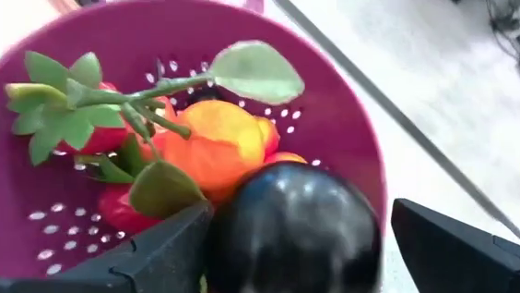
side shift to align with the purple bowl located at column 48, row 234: Left 0.10 metres
